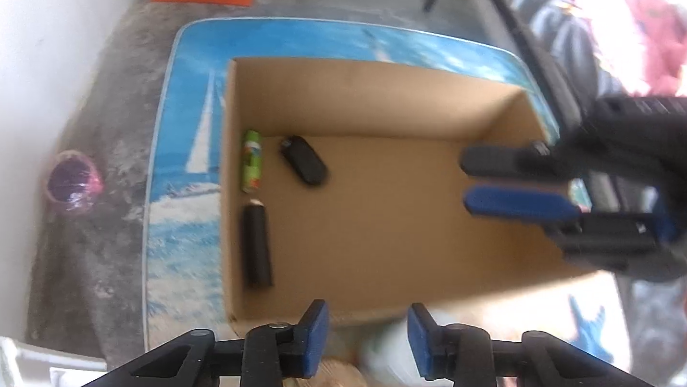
[INFO] depth at the cardboard box: 35.2 cm.
[INFO] width (the black oval fob): 3.1 cm.
[INFO] the black oval fob z-depth: 34.6 cm.
